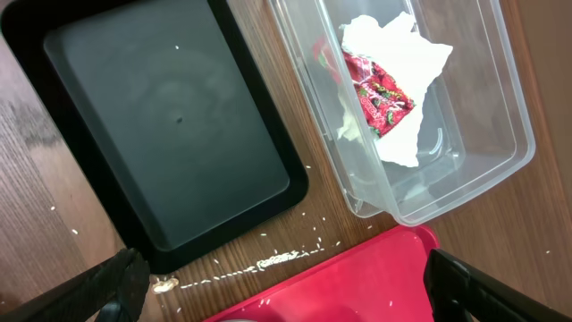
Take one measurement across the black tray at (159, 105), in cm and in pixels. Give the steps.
Actual size ≈ 20.4 cm
Opposite edges: (71, 149), (248, 51)
Size in the image = √((248 - 71)² + (149 - 51)²) = 202 px
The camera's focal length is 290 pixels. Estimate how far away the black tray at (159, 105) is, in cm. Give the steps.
Distance = focal length × actual size / size in the image = 290 × 20.4 / 202 = 29.3 cm
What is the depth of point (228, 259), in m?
0.330
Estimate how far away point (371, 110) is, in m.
0.343
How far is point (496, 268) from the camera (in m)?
0.436
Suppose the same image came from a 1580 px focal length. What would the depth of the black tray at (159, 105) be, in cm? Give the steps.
Distance = focal length × actual size / size in the image = 1580 × 20.4 / 202 = 159.6 cm
